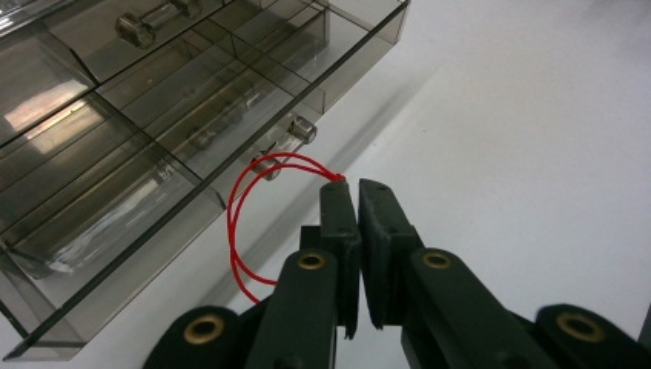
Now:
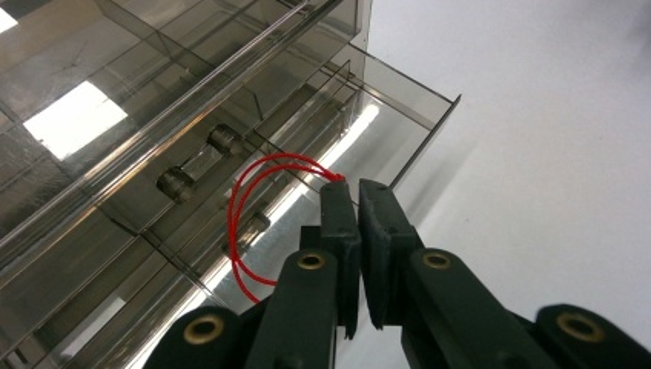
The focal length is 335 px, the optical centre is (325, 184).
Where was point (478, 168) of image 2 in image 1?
[437, 90]
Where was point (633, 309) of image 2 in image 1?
[573, 203]
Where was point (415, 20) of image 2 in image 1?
out of view
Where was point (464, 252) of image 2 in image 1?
[421, 158]
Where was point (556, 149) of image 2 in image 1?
[511, 76]
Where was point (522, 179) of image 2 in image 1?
[478, 99]
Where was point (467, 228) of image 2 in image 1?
[424, 137]
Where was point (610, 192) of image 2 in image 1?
[558, 111]
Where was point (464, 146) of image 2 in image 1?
[425, 72]
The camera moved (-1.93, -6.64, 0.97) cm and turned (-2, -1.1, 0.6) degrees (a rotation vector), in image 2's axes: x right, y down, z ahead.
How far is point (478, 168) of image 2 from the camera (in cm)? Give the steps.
In image 1: (437, 90)
Lens distortion: small
With the camera's turn undone = (437, 90) rotated by (2, 1.1, -0.6) degrees = (444, 75)
Parallax in y = 75 - 168 = -93 px
Pixels from centre = 75 - 184 = -109 px
Depth = (focal length * move down - pixels from centre * move ahead) / parallax = (335 * (-6.64) - (-109) * 0.97) / (-93) = (-2224.4 - (-105.73)) / (-93) = -2118.67 / (-93) = 22.8 cm
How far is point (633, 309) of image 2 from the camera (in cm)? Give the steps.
In image 1: (573, 203)
Lens distortion: small
With the camera's turn undone = (573, 203) rotated by (2, 1.1, -0.6) degrees = (583, 189)
Parallax in y = 189 - 309 = -120 px
Pixels from centre = 189 - 184 = 5 px
Depth = (focal length * move down - pixels from centre * move ahead) / parallax = (335 * (-6.64) - 5 * 0.97) / (-120) = (-2224.4 - 4.85) / (-120) = -2229.25 / (-120) = 18.6 cm
